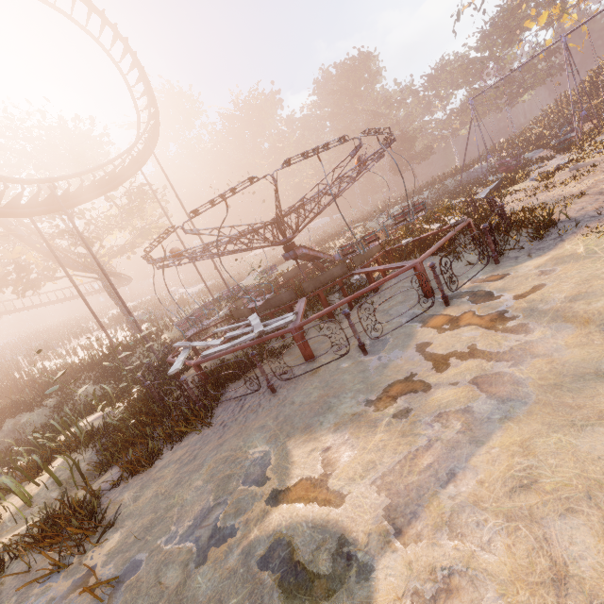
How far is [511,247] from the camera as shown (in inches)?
275

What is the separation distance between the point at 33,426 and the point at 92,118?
81.0ft

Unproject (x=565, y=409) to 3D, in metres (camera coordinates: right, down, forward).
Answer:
(2.46, 1.00, 2.81)

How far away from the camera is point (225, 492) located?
4.02m

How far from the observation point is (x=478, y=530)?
7.45 feet

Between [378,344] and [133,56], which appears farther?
[133,56]

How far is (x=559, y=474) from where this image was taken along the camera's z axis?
230 cm

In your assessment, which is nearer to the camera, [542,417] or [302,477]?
[542,417]

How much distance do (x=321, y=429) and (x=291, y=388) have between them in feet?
5.72

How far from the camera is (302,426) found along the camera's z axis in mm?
4633

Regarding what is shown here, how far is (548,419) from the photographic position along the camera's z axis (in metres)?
2.79

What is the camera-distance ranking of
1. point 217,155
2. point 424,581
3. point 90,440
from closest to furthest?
point 424,581 → point 90,440 → point 217,155

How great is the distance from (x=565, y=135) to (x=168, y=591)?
30.7m

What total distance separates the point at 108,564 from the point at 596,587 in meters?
4.88

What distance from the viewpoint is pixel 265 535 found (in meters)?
3.09

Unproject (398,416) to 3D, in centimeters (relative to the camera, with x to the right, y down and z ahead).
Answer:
(122, 145, 382)

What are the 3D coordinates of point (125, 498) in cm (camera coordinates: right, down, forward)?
(-290, 324, 497)

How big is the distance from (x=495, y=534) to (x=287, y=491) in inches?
83.8

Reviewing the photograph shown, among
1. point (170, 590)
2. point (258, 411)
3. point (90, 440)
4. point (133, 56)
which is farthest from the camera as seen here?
point (133, 56)

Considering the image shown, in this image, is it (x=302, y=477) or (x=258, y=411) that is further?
(x=258, y=411)

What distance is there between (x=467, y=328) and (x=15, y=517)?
10306mm

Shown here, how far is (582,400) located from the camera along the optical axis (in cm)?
283

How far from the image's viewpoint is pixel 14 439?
45.1 ft
